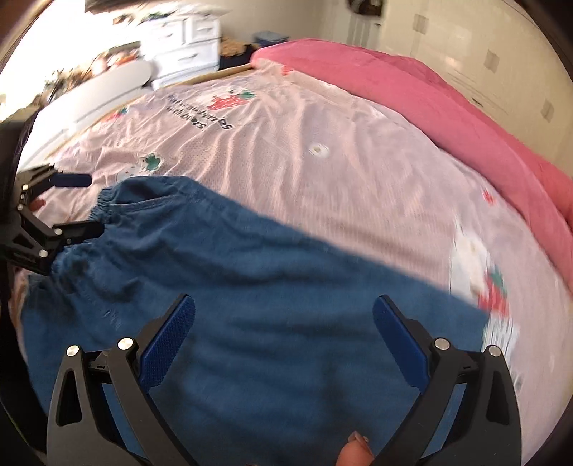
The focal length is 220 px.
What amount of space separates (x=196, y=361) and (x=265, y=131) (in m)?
0.327

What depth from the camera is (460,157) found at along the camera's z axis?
1.159 feet

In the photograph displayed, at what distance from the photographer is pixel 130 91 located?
0.820m

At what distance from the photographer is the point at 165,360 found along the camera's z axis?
0.069m

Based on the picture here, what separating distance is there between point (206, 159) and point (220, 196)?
0.341ft

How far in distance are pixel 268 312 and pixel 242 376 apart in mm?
52

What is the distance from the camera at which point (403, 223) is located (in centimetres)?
23.7

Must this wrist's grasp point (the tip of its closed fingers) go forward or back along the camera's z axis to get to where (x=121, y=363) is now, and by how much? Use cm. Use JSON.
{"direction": "back", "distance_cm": 8.1}

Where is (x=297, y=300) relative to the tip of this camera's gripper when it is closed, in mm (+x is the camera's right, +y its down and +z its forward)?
(9, 13, 34)

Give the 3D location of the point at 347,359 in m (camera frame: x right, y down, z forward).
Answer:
(0.046, 0.089, 0.137)

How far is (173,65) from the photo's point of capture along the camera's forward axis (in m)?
0.954

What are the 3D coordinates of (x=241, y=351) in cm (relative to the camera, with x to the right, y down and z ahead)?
(-2.9, 7.7, 13.1)

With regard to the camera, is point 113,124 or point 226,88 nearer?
point 113,124

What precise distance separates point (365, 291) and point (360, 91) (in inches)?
20.35

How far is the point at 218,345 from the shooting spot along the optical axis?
130mm

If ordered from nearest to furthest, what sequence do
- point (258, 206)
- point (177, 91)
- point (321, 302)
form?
1. point (321, 302)
2. point (258, 206)
3. point (177, 91)

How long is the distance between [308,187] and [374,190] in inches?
3.50

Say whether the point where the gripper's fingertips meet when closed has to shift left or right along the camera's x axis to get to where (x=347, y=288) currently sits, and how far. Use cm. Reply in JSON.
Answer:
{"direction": "right", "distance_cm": 5.0}

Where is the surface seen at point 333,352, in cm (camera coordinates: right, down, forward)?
(3.6, 8.4, 14.1)

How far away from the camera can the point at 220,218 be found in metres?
0.193

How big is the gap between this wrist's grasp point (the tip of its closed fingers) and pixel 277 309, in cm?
3.5

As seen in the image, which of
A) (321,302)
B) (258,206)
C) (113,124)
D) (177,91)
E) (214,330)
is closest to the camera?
(214,330)

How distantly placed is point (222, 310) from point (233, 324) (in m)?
0.013

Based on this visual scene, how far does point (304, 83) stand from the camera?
478mm

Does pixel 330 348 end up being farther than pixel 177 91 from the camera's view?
No

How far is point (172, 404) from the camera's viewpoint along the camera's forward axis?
0.332ft

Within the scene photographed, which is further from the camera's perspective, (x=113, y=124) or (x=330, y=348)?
(x=113, y=124)
